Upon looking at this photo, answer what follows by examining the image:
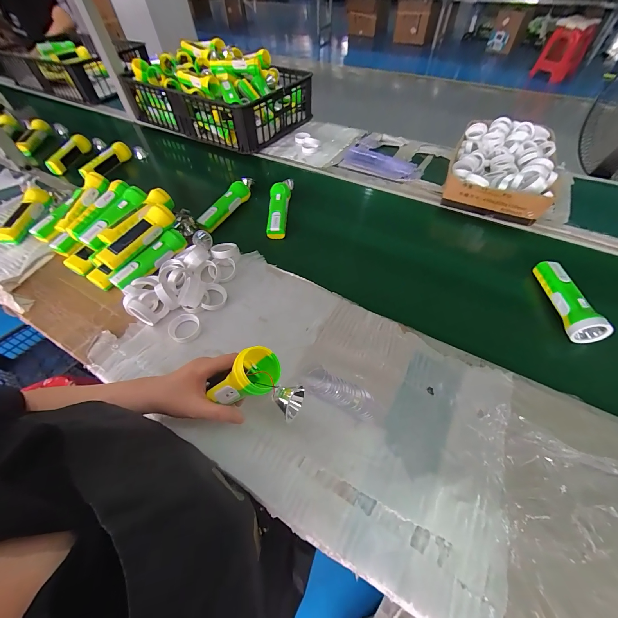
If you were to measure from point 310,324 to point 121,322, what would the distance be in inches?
12.87

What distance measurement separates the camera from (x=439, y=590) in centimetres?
29.5

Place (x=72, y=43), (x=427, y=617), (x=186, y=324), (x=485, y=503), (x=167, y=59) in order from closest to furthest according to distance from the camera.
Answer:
(x=427, y=617)
(x=485, y=503)
(x=186, y=324)
(x=167, y=59)
(x=72, y=43)

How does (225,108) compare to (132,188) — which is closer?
(132,188)

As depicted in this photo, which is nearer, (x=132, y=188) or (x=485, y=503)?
(x=485, y=503)

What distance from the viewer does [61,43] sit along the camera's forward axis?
0.71 metres

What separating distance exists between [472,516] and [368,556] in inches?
5.27

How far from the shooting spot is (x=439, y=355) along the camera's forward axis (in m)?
0.45

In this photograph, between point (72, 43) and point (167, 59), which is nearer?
point (167, 59)

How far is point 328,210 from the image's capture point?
0.70m

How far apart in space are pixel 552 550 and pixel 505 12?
2.47m

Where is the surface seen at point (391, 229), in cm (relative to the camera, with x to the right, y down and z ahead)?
(20.4, -19.7, 67.7)

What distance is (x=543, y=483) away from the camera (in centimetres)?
33.2

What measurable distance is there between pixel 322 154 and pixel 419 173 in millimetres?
284

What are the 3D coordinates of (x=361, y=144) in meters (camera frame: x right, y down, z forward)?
(0.159, -0.494, 0.819)

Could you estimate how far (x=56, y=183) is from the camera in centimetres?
63.5

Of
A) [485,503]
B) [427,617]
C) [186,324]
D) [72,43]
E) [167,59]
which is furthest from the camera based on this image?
[72,43]

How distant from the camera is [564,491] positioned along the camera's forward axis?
0.32 meters

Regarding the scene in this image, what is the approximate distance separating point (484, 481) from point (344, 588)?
765 mm

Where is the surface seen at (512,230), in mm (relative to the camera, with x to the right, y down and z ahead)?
(462, -177, 621)

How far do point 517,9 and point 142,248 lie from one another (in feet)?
7.71

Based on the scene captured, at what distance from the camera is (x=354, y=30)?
1.80m

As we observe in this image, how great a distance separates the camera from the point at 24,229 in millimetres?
537
